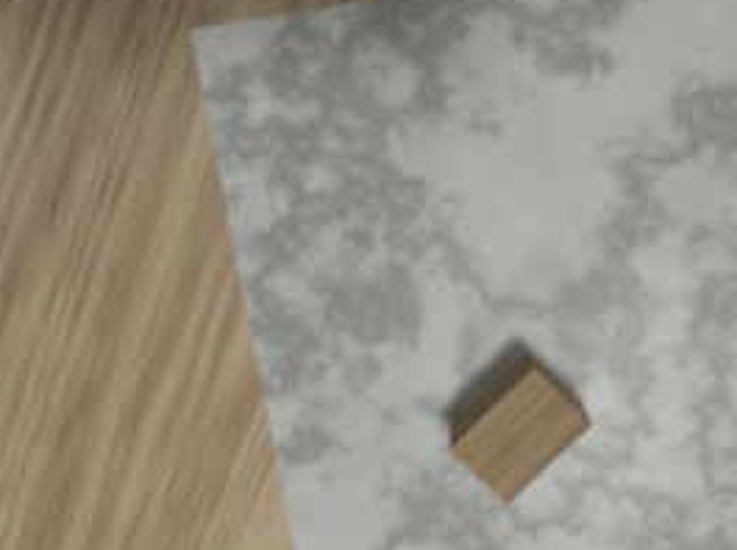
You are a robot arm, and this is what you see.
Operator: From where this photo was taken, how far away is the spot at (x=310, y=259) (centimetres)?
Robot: ~38.5 cm
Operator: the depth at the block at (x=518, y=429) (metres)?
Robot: ~0.352 m
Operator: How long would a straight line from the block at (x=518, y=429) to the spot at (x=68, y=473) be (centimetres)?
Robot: ~21.2 cm
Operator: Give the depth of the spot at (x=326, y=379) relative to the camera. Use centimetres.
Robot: ~39.0 cm
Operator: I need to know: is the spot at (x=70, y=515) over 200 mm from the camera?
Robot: yep
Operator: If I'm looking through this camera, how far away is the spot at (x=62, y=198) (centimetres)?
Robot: ~39.3 cm
